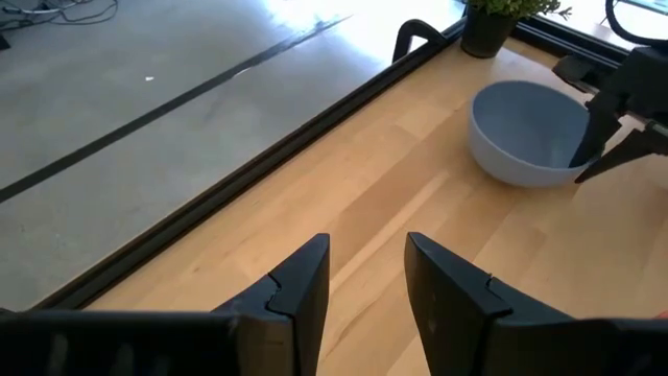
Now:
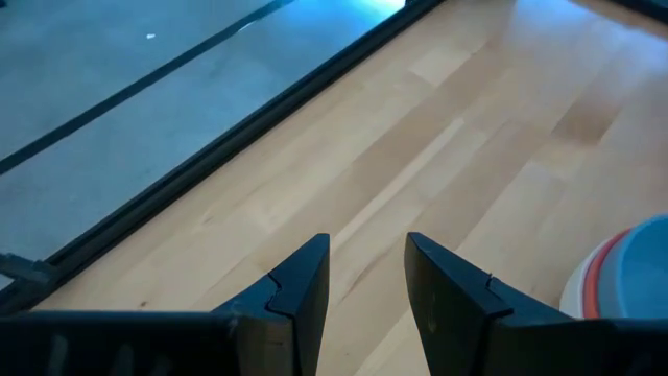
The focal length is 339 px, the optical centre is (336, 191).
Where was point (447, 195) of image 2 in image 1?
hidden
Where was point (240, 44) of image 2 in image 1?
[236, 89]
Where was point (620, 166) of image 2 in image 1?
[595, 219]
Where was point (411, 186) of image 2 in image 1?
[398, 237]
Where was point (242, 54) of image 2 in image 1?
[238, 98]
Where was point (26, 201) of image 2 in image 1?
[7, 239]
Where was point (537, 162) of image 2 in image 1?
[517, 214]
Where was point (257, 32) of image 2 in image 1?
[253, 78]
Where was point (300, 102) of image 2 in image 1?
[291, 154]
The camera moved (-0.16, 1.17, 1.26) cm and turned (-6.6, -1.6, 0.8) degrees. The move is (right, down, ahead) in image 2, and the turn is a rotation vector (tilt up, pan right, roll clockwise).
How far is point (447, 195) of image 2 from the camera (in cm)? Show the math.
Match in image 1: hidden, so can't triangulate
Estimated depth ~ 35.7 cm
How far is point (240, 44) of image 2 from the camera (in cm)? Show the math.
Match in image 1: (236, 89)
Lens distortion: small
Corrected for the turn = (236, 89) rotated by (6.6, 1.6, -0.8) degrees = (240, 47)
Disparity in y = 47 - 44 = 3 px, too small to triangulate
Estimated depth ~ 179.3 cm
